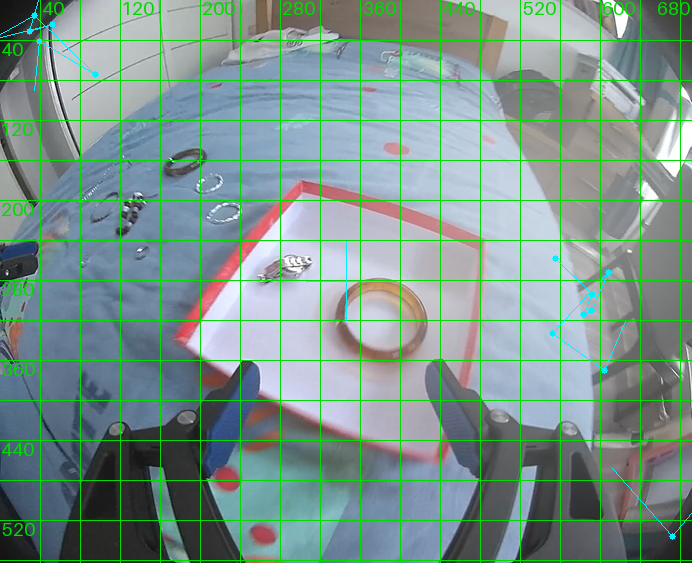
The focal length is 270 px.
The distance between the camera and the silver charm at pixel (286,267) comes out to 9 inches.
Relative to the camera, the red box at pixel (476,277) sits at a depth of 9 inches.
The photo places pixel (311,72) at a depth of 27 inches.
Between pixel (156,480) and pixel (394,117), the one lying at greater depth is pixel (394,117).
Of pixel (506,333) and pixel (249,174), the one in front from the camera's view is pixel (506,333).
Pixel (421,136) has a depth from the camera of 17 inches.
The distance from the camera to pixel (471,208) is 12 inches.
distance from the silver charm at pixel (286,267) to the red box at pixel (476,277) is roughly 7 inches
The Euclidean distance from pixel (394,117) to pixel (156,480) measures 27 inches.
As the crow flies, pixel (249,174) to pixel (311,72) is 28 inches.
